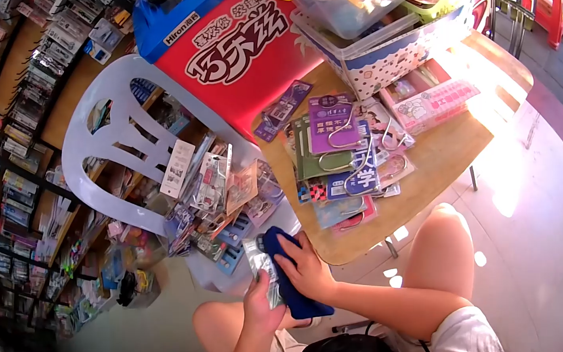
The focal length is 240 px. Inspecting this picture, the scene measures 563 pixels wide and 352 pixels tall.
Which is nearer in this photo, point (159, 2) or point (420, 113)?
point (420, 113)

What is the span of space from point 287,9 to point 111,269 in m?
1.901

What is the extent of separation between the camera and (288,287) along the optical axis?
38.5 cm

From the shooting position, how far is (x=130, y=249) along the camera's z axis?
142.6 cm

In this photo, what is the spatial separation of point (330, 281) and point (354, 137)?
0.763ft

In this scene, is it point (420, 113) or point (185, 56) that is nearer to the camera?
point (420, 113)

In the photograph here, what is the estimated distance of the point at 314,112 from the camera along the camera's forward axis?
41.3 cm

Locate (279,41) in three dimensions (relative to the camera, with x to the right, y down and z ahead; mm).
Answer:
(1, -284, 462)

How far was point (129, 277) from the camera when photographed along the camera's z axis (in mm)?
1203

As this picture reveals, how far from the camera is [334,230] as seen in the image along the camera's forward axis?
1.234 ft

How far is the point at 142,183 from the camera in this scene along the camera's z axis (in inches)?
51.46

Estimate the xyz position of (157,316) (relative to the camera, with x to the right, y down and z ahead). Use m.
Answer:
(-0.818, 0.967, 1.296)

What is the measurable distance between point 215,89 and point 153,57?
0.520 ft

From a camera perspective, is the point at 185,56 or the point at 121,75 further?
the point at 121,75

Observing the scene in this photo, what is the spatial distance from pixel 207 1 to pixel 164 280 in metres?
1.474

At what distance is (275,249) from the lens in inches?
15.63

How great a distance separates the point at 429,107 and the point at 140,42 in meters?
0.553

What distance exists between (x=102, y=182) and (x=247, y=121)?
1.221 metres

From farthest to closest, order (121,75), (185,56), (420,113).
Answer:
(121,75)
(185,56)
(420,113)

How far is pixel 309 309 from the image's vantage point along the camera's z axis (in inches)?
15.13

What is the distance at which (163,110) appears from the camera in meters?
0.974

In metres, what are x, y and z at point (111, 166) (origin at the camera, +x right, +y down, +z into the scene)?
(-0.973, -0.051, 1.156)

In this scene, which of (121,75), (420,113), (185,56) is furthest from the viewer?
(121,75)
